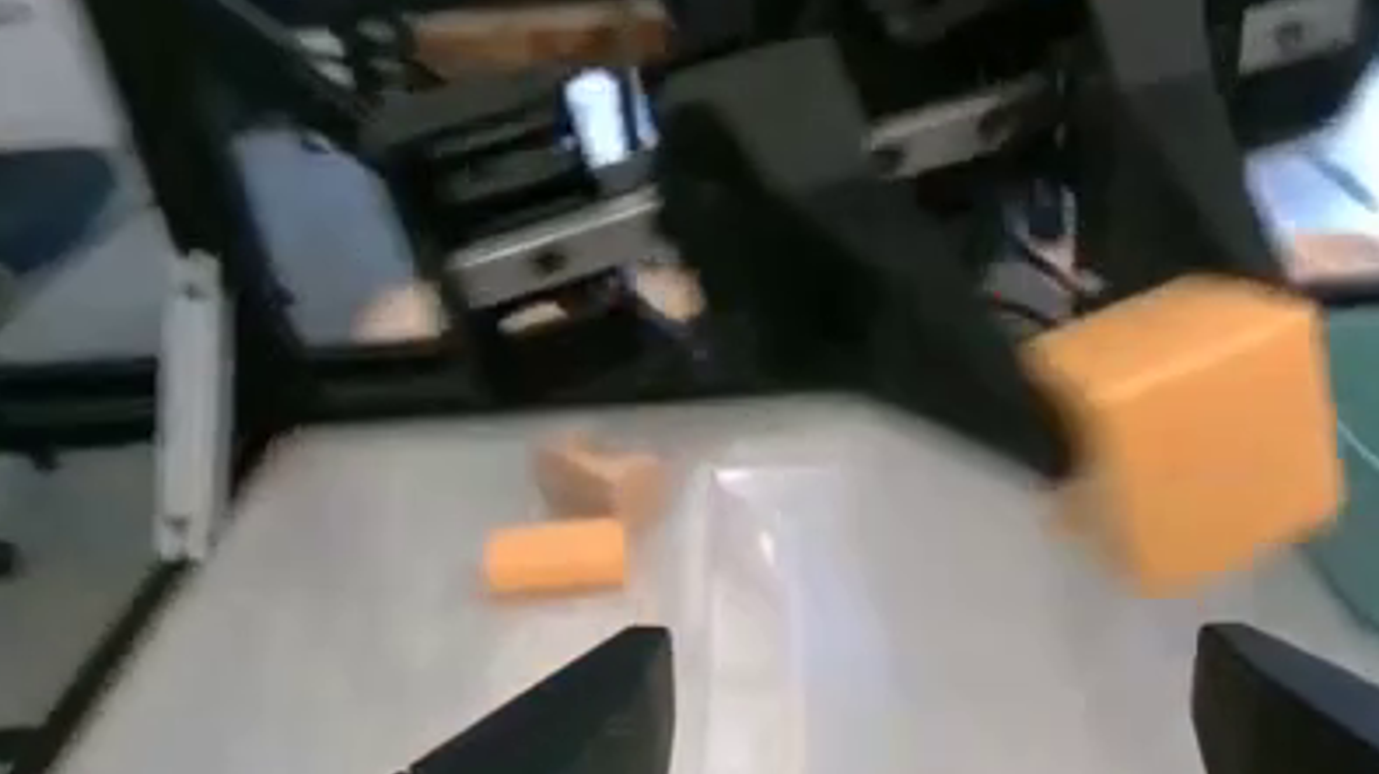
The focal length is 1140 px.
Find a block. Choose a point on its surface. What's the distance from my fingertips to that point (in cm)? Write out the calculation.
Where the fingertips would meet: pixel (962, 685), depth ≈ 10.9 cm
Block: pixel (1184, 376), depth ≈ 12.8 cm
Ahead = object depth − fingertip depth = 12.8 − 10.9 = 1.9 cm
Right of the fingertips ≈ 2.7 cm
Down from the fingertips ≈ -3.1 cm
Straight-line distance = √(ahead² + right² + down²) = √(1.9² + 2.7² + (-3.1)²) = 4.5 cm
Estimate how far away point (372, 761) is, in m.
0.414
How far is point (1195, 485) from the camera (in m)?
0.133
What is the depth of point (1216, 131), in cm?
15.9
